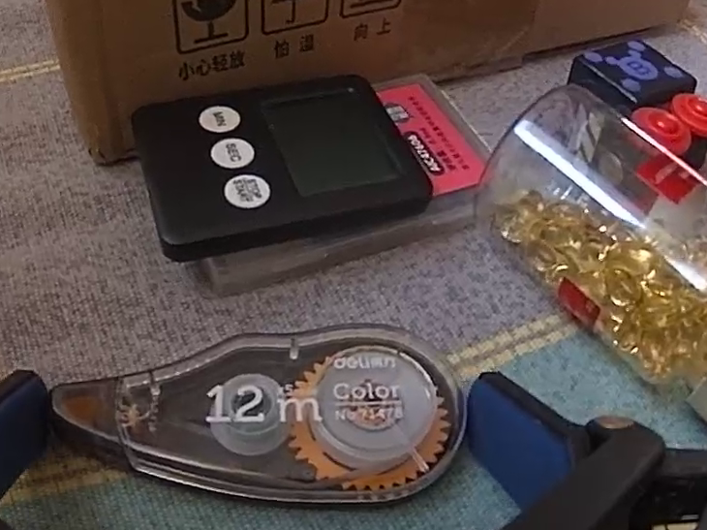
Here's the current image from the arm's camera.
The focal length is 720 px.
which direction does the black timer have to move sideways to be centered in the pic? right
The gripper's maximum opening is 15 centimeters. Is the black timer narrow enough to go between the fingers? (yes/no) Yes.
